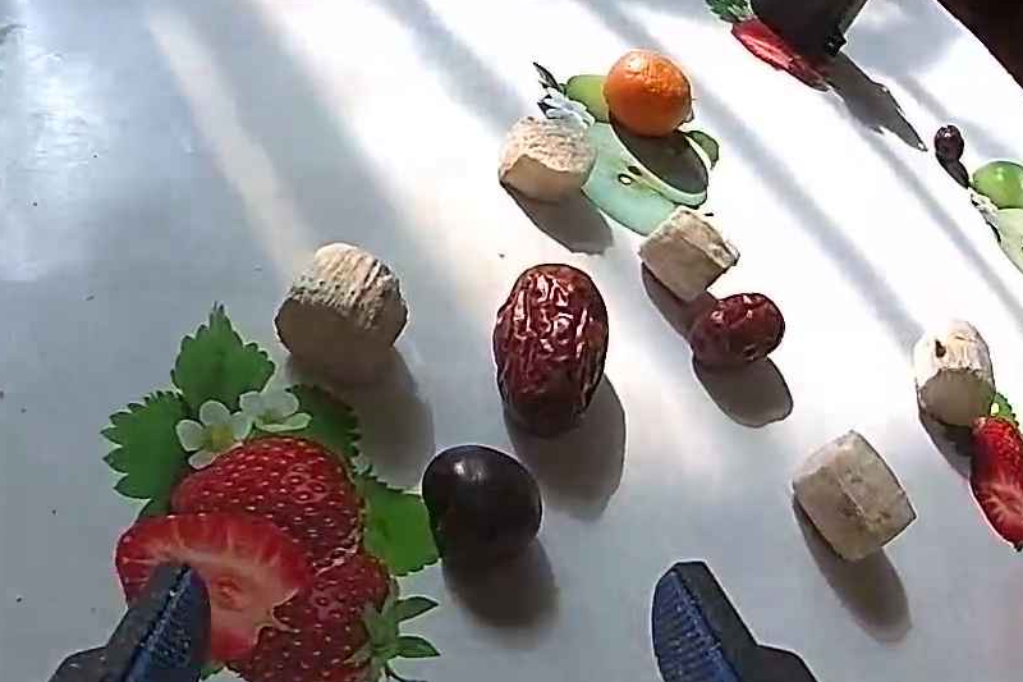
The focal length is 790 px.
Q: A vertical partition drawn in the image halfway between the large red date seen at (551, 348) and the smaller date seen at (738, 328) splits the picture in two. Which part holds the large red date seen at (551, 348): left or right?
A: left
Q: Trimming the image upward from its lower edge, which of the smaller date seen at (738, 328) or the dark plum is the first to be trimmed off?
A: the dark plum
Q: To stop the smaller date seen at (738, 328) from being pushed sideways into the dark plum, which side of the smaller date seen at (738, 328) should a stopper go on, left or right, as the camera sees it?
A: left
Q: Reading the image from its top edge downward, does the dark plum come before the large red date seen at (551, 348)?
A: no
